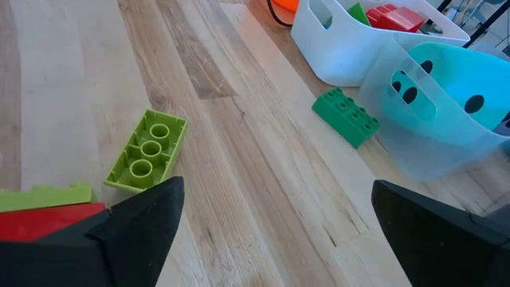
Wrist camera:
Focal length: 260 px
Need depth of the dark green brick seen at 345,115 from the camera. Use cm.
25.8 centimetres
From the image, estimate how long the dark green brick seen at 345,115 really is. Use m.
0.064 metres
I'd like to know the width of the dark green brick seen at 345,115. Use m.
0.036 metres
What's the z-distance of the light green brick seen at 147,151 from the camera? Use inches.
7.0 inches
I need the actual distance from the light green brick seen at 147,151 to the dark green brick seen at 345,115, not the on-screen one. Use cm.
18.6 centimetres
